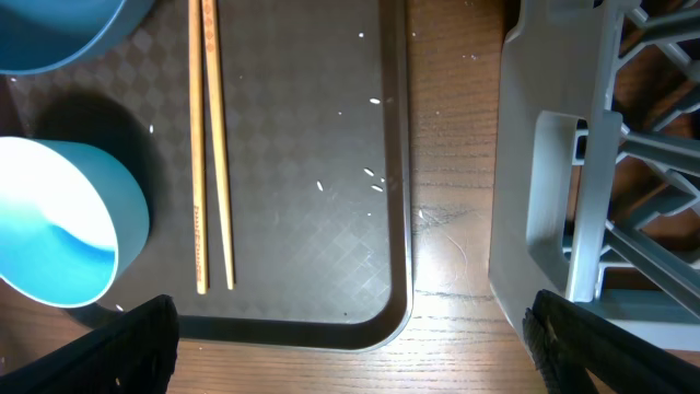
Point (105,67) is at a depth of 9.4 in.
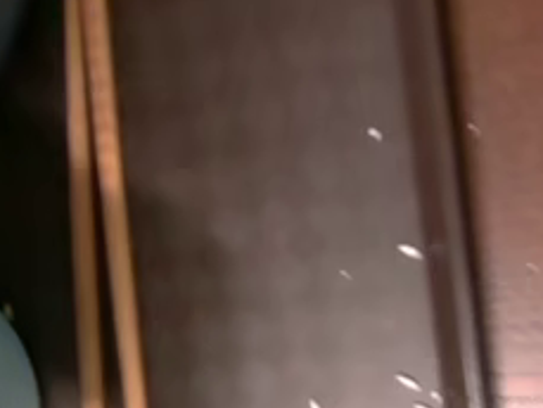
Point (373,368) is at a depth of 9.9 in.
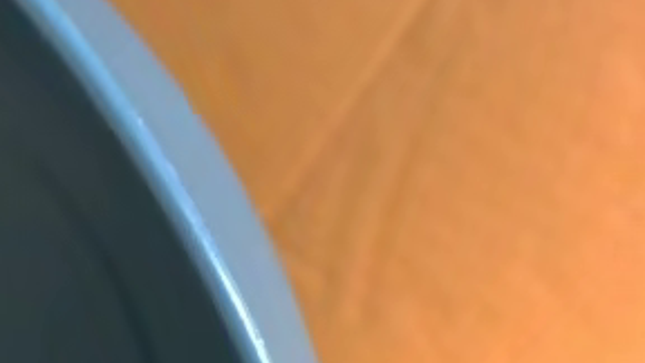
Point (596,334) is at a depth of 20.5 in.
